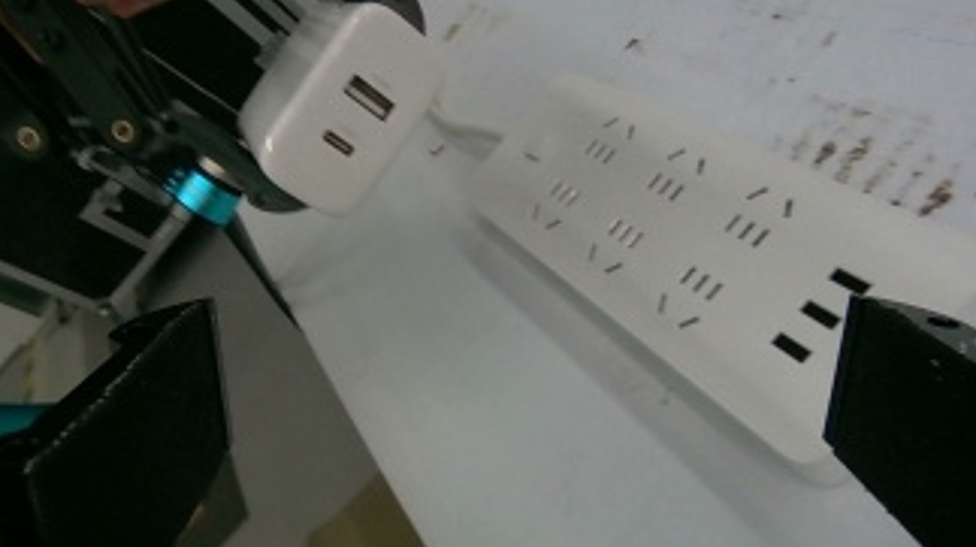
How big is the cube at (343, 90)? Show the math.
Real size: about 4.7 cm
Edges: (276, 185), (397, 16)
Apparent size = sqrt((397 - 276)^2 + (185 - 16)^2) = 208 px
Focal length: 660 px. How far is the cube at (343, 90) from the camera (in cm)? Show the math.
Distance = focal length * real size / apparent size = 660 * 4.7 / 208 = 14.9 cm
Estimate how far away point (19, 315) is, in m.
2.497
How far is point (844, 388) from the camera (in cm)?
9.6
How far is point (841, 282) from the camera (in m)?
0.212
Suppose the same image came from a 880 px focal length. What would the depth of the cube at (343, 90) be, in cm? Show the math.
Distance = focal length * real size / apparent size = 880 * 4.7 / 208 = 19.9 cm
